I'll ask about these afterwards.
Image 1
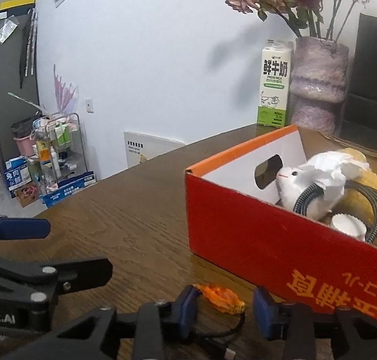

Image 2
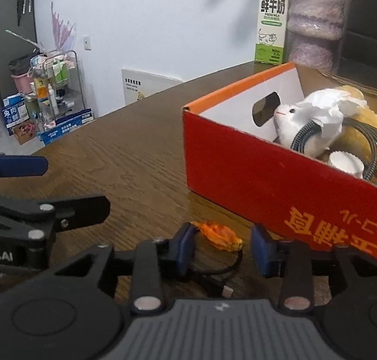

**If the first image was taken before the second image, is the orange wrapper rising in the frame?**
Yes.

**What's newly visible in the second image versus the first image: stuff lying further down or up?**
Down.

